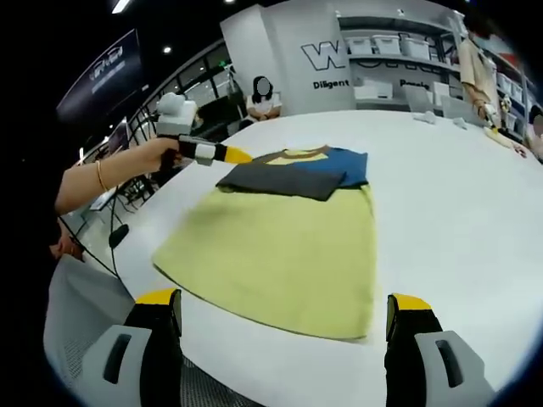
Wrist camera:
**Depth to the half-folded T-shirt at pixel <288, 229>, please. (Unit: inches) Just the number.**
10.1

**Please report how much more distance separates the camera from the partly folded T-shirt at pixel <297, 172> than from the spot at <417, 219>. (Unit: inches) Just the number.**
6.8

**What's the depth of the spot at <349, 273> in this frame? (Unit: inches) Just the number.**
7.0

